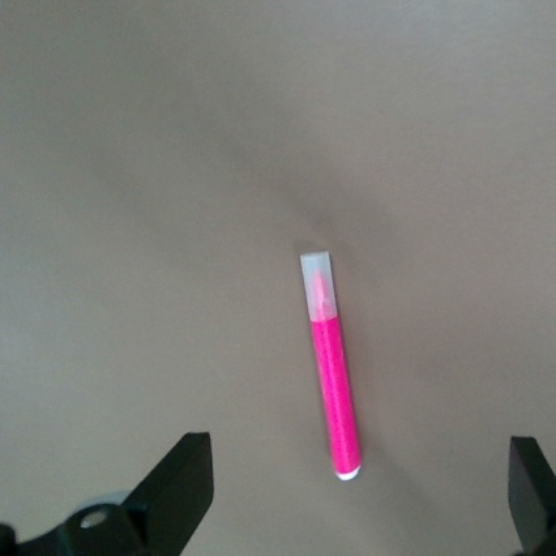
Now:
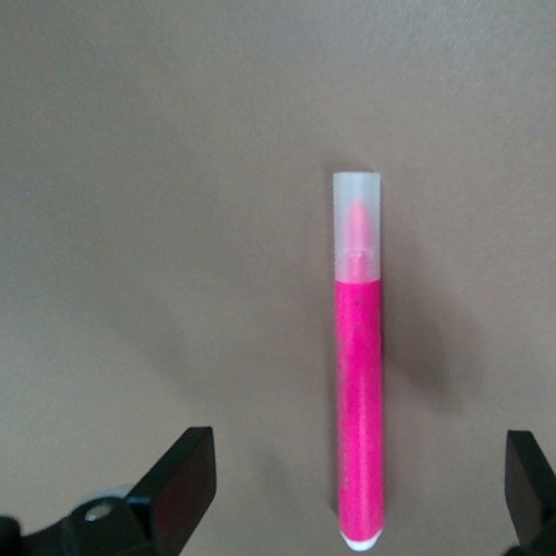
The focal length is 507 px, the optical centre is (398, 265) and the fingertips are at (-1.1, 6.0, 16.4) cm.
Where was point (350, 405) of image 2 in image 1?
[327, 392]
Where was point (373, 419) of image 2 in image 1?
[345, 399]
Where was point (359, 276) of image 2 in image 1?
[323, 315]
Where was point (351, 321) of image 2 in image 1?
[322, 342]
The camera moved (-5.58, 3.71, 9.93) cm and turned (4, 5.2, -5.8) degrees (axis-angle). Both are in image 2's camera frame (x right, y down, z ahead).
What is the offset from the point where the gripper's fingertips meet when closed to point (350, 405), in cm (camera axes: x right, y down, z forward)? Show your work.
In image 1: (327, 392)
Lens distortion: small
Without the rotation = (327, 392) rotated by (-4, -5.2, 5.8) degrees = (263, 422)
Parallax in x = 263 - 350 = -87 px
Pixels from centre = 263 - 398 = -135 px
Depth = (focal length · move right - pixels from centre · move ahead) / parallax = (507 · (-5.58) - (-135) · 9.93) / (-87) = (-2829.06 - (-1340.55)) / (-87) = -1488.51 / (-87) = 17.1 cm
Right of the camera = (x - centre x) · depth / focal length = (350 - 398) · 17.1 / 507 = -1.6 cm
Down from the camera = (y - centre y) · depth / focal length = (405 - 265) · 17.1 / 507 = 4.7 cm
Offset = (right, down, depth) - fingertips = (-1.6, 4.7, 17.1) - (-1.1, 6.0, 16.4) = (-0.5, -1.3, 0.7) cm
Between the fingers? maybe
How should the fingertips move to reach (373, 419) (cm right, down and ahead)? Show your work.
In image 1: (345, 399)
Lens distortion: small
Without the rotation = (345, 399) rotated by (-4, -5.2, 5.8) degrees = (281, 431)
Parallax in x = 281 - 373 = -92 px
Pixels from centre = 281 - 398 = -117 px
Depth = (focal length · move right - pixels from centre · move ahead) / parallax = (507 · (-5.58) - (-117) · 9.93) / (-92) = (-2829.06 - (-1161.81)) / (-92) = -1667.25 / (-92) = 18.1 cm
Right of the camera = (x - centre x) · depth / focal length = (373 - 398) · 18.1 / 507 = -0.9 cm
Down from the camera = (y - centre y) · depth / focal length = (419 - 265) · 18.1 / 507 = 5.5 cm
Offset = (right, down, depth) - fingertips = (-0.9, 5.5, 18.1) - (-1.1, 6.0, 16.4) = (0.2, -0.5, 1.7) cm
Between the fingers? no
